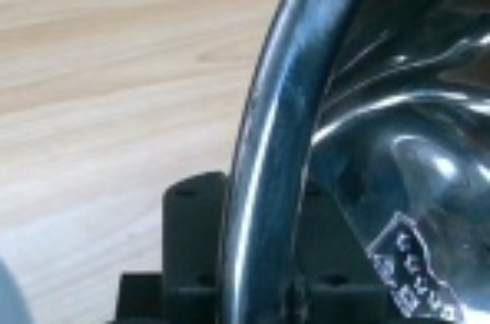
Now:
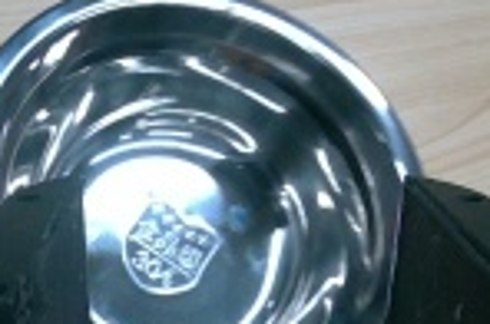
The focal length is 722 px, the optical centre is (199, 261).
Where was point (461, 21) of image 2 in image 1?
[150, 112]
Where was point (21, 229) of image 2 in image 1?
on the gripper
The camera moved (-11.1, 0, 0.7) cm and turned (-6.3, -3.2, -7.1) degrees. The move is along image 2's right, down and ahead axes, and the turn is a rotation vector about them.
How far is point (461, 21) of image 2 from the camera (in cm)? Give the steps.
In image 1: (150, 112)
Lens distortion: small
Corrected for the turn = (150, 112) rotated by (6.3, 3.2, 7.1) degrees = (214, 25)
Shift in x = 214 - 461 = -247 px
Pixels from centre = 214 - 199 = 15 px
Depth = (focal length * move right - pixels from centre * move ahead) / shift = (722 * (-11.1) - 15 * 0.7) / (-247) = (-8014.2 - 10.5) / (-247) = -8024.7 / (-247) = 32.5 cm
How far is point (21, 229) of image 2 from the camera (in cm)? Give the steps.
In image 1: it moves with the camera, so can't triangulate
Depth by eye: about 9.5 cm
